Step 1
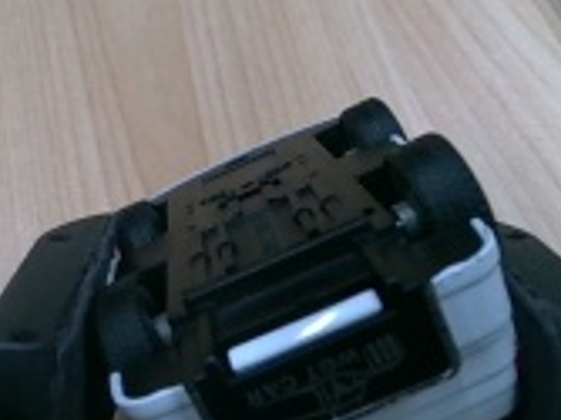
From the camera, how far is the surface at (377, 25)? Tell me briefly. Roughly 15.9 cm from the viewpoint.
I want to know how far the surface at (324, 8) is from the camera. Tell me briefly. Looks like 16.1 cm.
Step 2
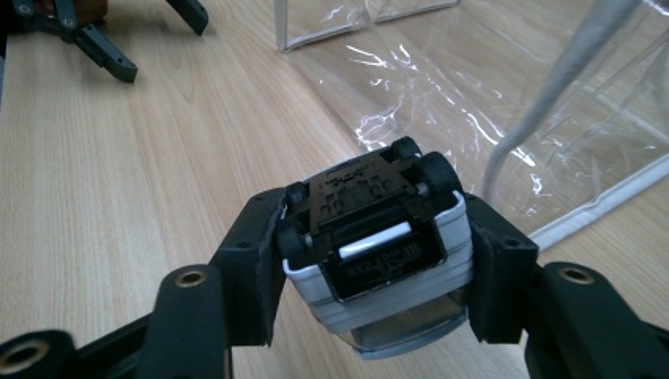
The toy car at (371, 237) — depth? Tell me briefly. That's 7.2 cm.
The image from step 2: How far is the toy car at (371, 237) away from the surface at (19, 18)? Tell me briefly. Roughly 29.5 cm in a straight line.
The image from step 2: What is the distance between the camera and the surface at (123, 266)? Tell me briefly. Estimated at 17.8 cm.
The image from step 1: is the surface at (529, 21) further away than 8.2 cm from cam Yes
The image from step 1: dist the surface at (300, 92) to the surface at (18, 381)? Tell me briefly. Just about 9.4 cm.
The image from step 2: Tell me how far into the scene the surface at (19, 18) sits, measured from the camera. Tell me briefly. I'd say 22.8 cm.
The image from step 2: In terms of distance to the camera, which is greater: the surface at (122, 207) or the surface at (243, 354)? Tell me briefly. That would be the surface at (122, 207).
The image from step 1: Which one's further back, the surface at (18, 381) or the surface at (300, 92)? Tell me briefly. It's the surface at (300, 92).
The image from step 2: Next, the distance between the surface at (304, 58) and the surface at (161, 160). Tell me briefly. My estimate is 14.6 cm.
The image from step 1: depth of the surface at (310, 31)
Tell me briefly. Depth: 15.7 cm.
